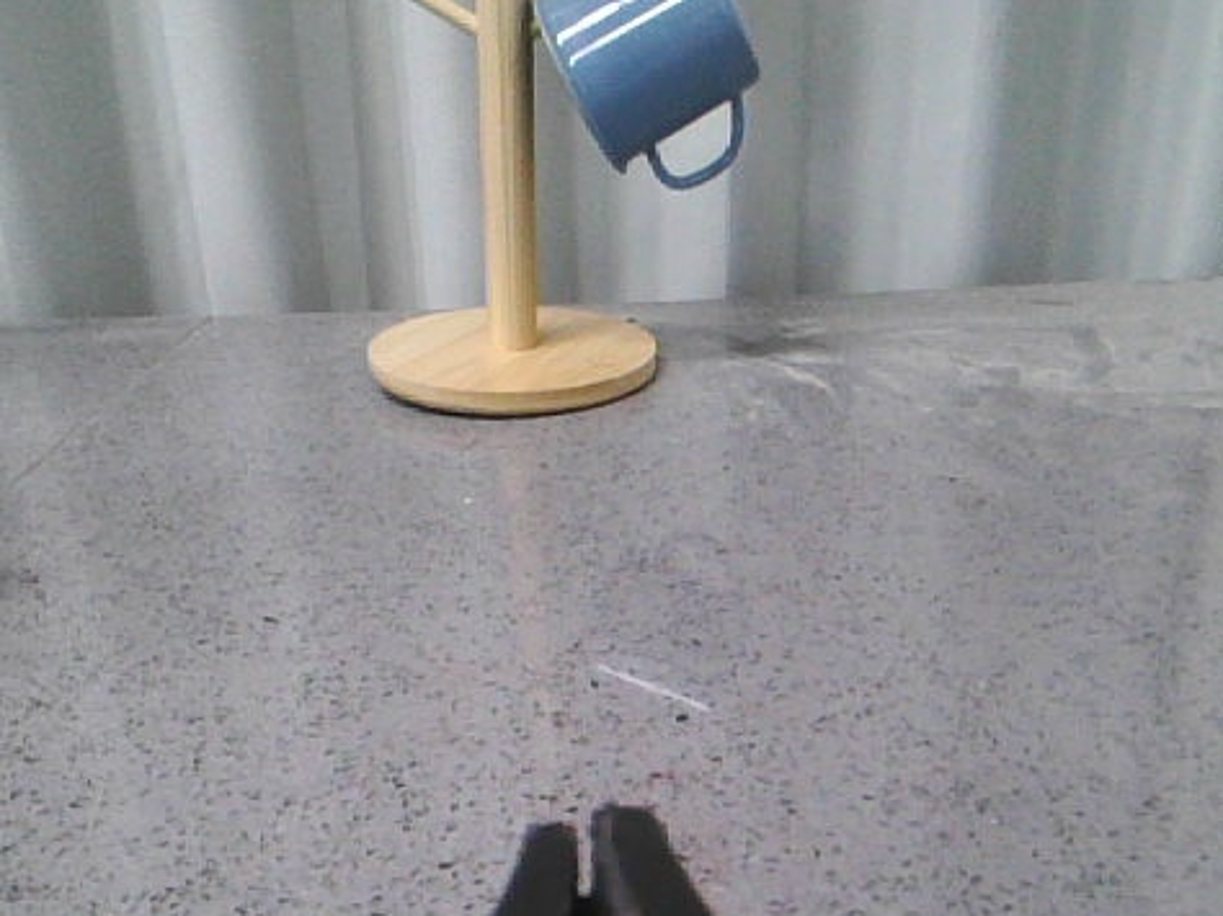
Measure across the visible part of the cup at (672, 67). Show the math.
Physical size ~ 6.6 cm
Edge pixels: (581, 108), (744, 35)
Size in pixels = sqrt((744 - 581)**2 + (108 - 35)**2) = 179 px
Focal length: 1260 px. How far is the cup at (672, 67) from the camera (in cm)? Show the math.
Depth = focal length * physical size / size in pixels = 1260 * 6.6 / 179 = 46.5 cm
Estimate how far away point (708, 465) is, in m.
0.45
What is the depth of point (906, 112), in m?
0.66
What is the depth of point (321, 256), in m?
0.70
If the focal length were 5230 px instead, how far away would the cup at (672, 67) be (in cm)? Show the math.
Depth = focal length * physical size / size in pixels = 5230 * 6.6 / 179 = 192.8 cm
